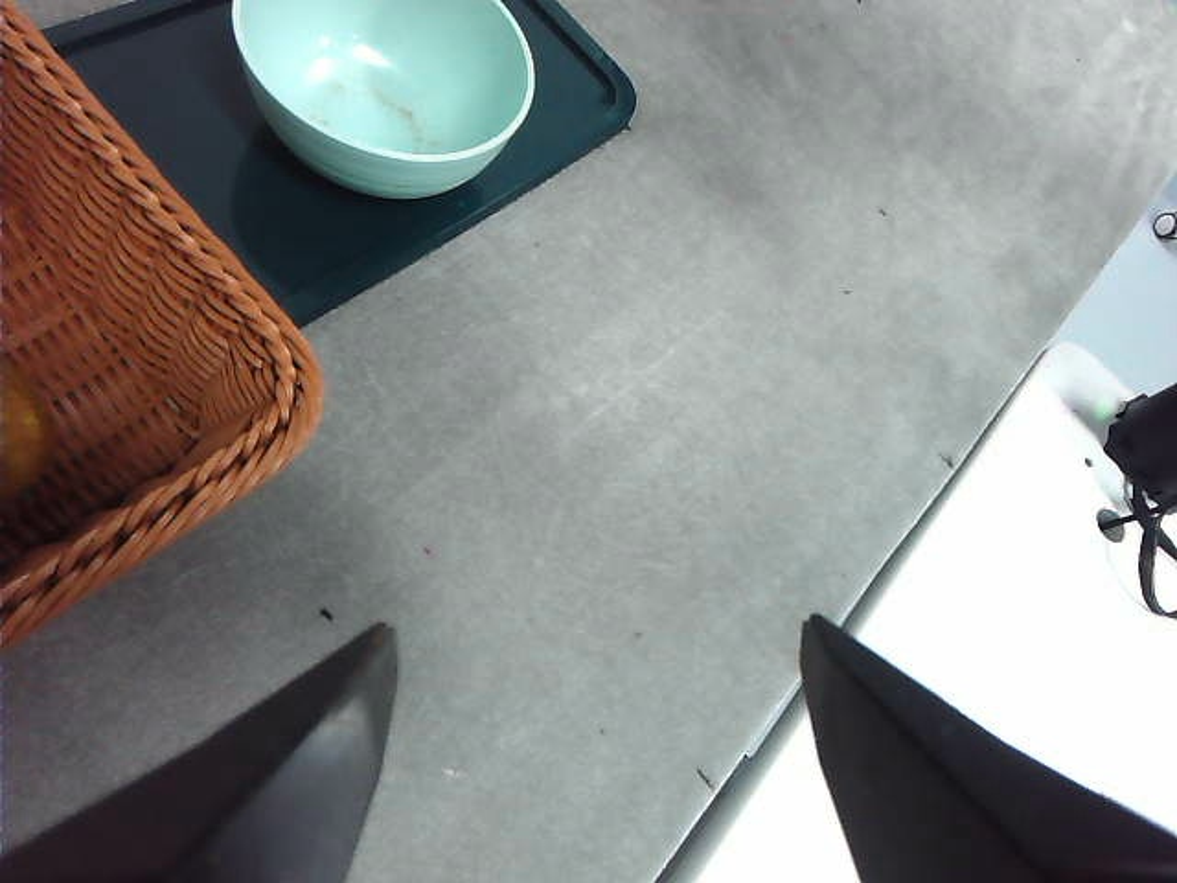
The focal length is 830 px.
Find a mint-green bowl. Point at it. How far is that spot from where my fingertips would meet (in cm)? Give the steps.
Where the fingertips would meet: at (609, 643), depth ≈ 12.3 cm
Mint-green bowl: at (385, 83), depth ≈ 40.0 cm
Forward = object depth − fingertip depth = 40.0 − 12.3 = 27.7 cm
Right of the fingertips ≈ -10.4 cm
Down from the fingertips ≈ -20.1 cm
Straight-line distance = √(forward² + right² + down²) = √(27.7² + (-10.4)² + (-20.1)²) = 35.8 cm
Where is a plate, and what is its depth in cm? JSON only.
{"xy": [330, 230], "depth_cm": 36.0}
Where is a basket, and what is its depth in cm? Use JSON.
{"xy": [129, 350], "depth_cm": 30.3}
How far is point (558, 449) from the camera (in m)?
0.362
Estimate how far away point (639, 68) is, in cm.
47.5
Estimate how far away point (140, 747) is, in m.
0.267
